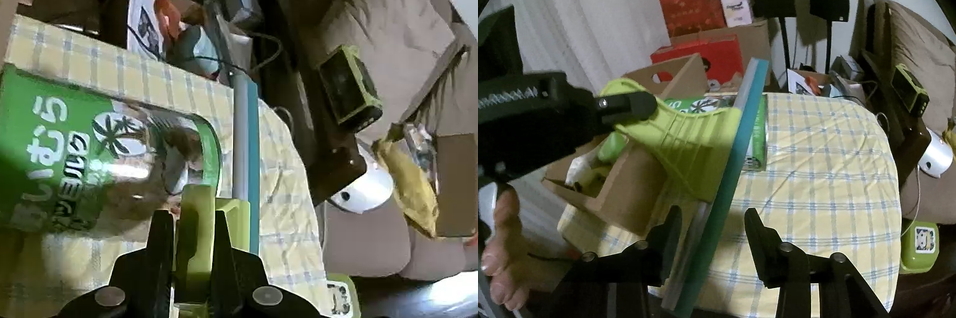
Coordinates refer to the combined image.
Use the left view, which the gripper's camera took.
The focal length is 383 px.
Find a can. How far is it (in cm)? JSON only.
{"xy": [67, 154], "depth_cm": 18.8}
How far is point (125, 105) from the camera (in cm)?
22.9
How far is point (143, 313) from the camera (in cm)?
7.7
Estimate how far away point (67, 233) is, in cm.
21.2
